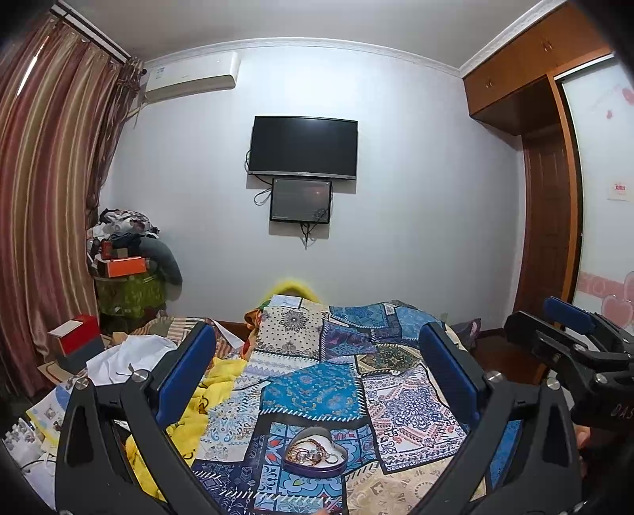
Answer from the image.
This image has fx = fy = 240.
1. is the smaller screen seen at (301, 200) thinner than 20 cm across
no
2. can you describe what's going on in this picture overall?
it's a bedroom seen from behind a pair of black gripper arms with blue pads, facing a bed with a colourful cover. clothes and boxes are piled up on the left near a striped curtain. the far wall is pale and has some electronics mounted on it, with wooden cabinets and a door on the right.
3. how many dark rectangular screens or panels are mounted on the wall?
two
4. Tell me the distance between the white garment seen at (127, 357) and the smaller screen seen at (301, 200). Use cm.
133.8 cm
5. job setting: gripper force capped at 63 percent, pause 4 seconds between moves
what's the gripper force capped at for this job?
the gripper force is capped at 63 percent.
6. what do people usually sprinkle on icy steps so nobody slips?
salt or sand
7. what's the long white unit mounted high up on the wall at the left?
an air conditioner
